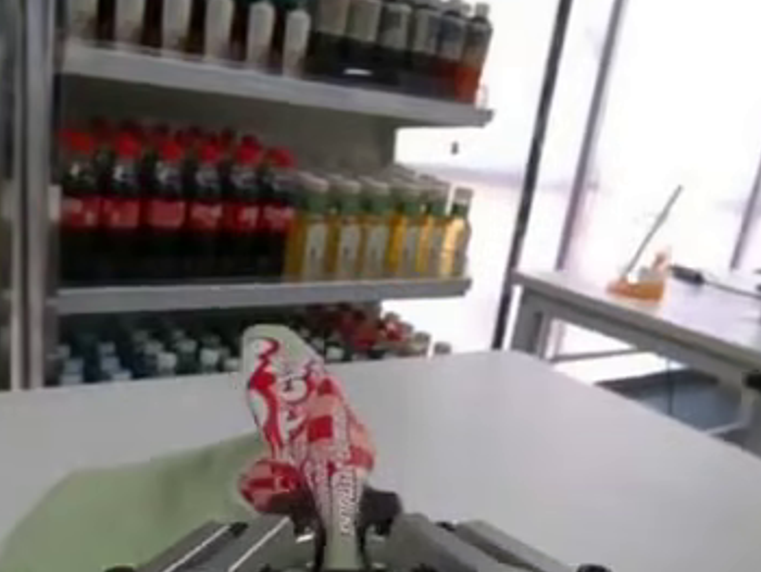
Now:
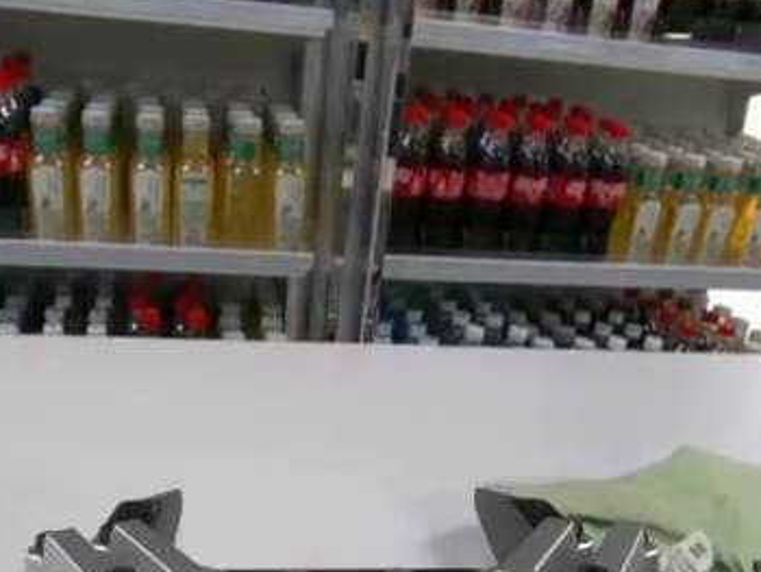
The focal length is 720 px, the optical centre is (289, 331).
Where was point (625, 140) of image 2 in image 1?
[290, 168]
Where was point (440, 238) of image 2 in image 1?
[121, 268]
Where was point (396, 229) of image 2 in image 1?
[72, 261]
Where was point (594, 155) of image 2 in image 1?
[263, 182]
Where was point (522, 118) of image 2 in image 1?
[195, 147]
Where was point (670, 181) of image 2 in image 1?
[333, 205]
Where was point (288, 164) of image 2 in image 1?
out of view
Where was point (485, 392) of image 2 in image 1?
[138, 430]
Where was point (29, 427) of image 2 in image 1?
out of view
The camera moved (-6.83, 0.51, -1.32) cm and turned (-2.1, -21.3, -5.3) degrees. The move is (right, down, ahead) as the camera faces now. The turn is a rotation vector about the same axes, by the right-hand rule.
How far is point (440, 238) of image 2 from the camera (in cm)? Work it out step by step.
In image 1: (121, 268)
Lens distortion: small
Without the rotation = (121, 268) rotated by (2.1, 21.3, 5.3) degrees = (400, 239)
Disparity in x = 400 - 440 = -40 px
Pixels from centre = 400 - 289 = 111 px
Depth = (focal length · move right - pixels from centre · move ahead) / disparity = (720 · (-6.83) - 111 · (-1.32)) / (-40) = (-4917.6 - (-146.52)) / (-40) = -4771.08 / (-40) = 119.3 cm
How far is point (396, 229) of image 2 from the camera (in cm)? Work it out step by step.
In image 1: (72, 261)
Lens distortion: small
Without the rotation = (72, 261) rotated by (2.1, 21.3, 5.3) degrees = (354, 230)
Disparity in x = 354 - 396 = -42 px
Pixels from centre = 354 - 289 = 65 px
Depth = (focal length · move right - pixels from centre · move ahead) / disparity = (720 · (-6.83) - 65 · (-1.32)) / (-42) = (-4917.6 - (-85.8)) / (-42) = -4831.8 / (-42) = 115.0 cm
